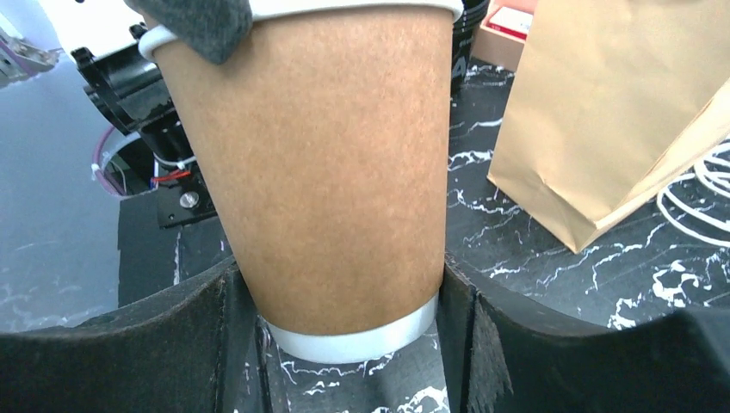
What depth would a depth sensor at the camera report for the spot at pixel (148, 200) in centimeters? Reply in plain English.
40.0 centimeters from the camera.
Tell me the distance from the camera to the spot at pixel (209, 381). Use centimeters. Reply in plain English.
Estimated at 9.8 centimeters.
For this image, determine the depth of the spot at pixel (513, 114). Use centimeters. Reply in plain English.
Its depth is about 30.0 centimeters.
